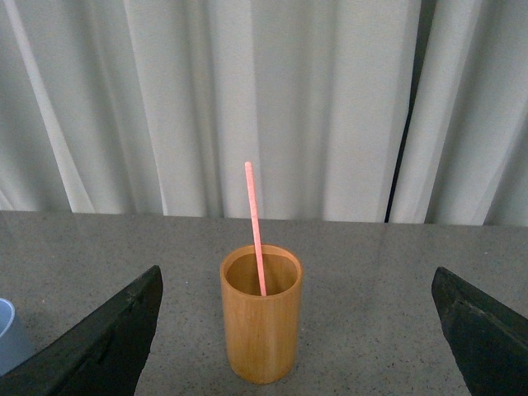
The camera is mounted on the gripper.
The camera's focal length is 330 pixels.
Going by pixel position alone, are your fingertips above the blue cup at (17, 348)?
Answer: Yes.
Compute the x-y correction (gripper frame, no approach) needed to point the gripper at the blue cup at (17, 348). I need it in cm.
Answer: Shift 24.7 centimeters left and 21.1 centimeters down.
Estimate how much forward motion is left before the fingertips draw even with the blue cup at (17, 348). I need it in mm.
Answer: That'd be 125 millimeters.
